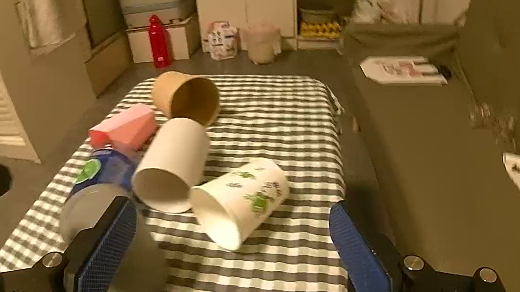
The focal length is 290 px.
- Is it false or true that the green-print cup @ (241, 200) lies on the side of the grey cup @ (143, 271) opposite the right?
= false
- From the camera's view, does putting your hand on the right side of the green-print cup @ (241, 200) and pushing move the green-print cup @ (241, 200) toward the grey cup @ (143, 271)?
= yes
